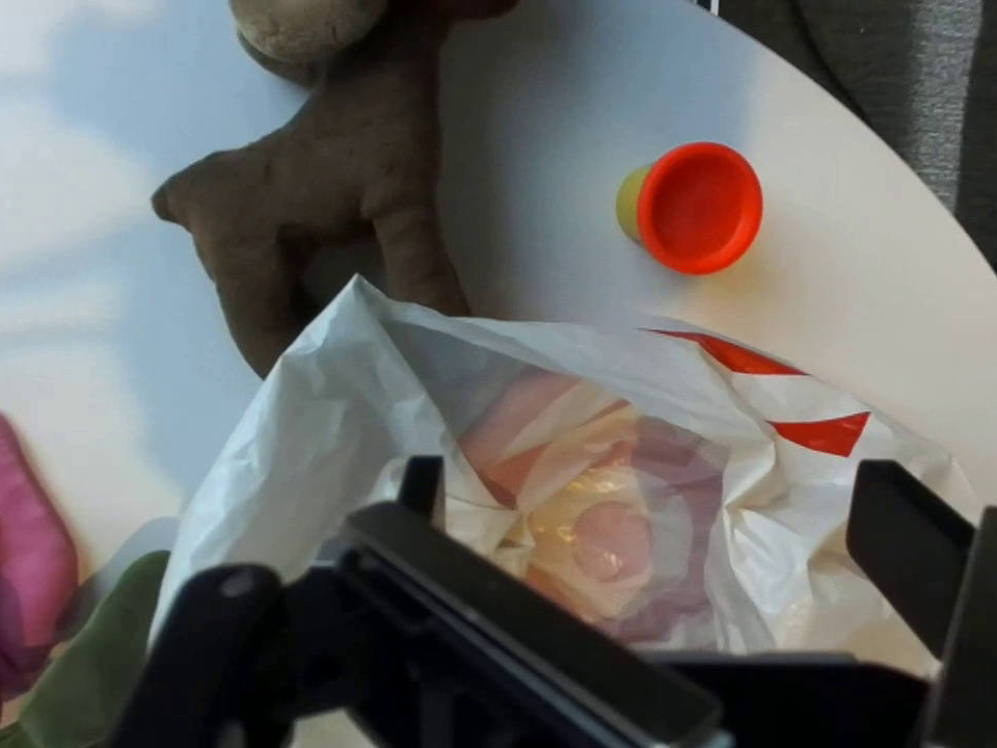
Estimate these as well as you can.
Do you know how wide the red-lidded yellow container is, in cm? Return JSON. -> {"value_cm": 5.3}
Is the round white table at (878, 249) or is the red-lidded yellow container the farther one from the camera? Return JSON. -> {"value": "round white table"}
Work out which of the wrinkled plastic bag and the pink t-shirt is closer to the camera. Return JSON. -> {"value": "wrinkled plastic bag"}
What distance separates the brown moose from the camera, in cm? Return JSON. -> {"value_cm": 27.5}
What distance is there between the wrinkled plastic bag at (322, 442) and the red-lidded yellow container at (693, 208), in cm? Return JSON. -> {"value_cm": 17.3}
